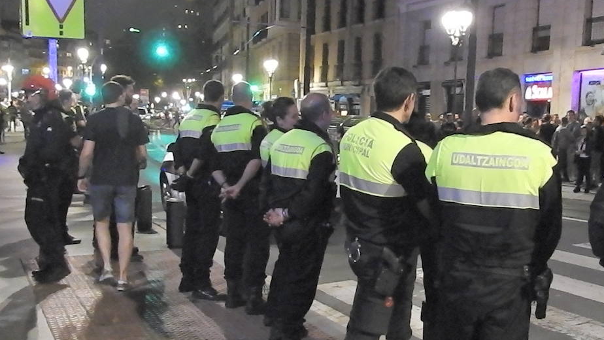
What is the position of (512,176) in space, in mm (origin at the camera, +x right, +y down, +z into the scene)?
(922, 26, 2950)

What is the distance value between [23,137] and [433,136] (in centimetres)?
3447

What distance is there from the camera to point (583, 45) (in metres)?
22.8

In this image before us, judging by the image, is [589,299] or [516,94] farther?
[589,299]

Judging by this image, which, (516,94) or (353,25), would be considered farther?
(353,25)

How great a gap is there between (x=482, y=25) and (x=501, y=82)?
26.2 metres

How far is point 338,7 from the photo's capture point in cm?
4265

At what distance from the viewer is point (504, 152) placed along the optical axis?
2.96 metres

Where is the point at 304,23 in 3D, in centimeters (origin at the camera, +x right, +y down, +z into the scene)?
(20, -998, 4750)

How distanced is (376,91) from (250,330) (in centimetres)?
276

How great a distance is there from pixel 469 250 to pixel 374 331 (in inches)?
30.4

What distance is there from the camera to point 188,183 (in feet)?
22.1

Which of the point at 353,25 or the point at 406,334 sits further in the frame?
the point at 353,25

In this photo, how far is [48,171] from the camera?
7265mm

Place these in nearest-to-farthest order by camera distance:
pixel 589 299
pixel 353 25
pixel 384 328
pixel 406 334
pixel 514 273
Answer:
pixel 514 273
pixel 384 328
pixel 406 334
pixel 589 299
pixel 353 25

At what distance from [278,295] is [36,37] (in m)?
6.93

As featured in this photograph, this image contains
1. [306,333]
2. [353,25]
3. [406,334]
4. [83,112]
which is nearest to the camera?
[406,334]

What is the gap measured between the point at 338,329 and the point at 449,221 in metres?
2.84

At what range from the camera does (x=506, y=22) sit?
26424 mm

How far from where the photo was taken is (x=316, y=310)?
20.8 feet

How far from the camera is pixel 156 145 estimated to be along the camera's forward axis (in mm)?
34134

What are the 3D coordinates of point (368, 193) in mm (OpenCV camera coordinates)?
(346, 124, 3567)

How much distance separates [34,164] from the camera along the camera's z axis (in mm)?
7194
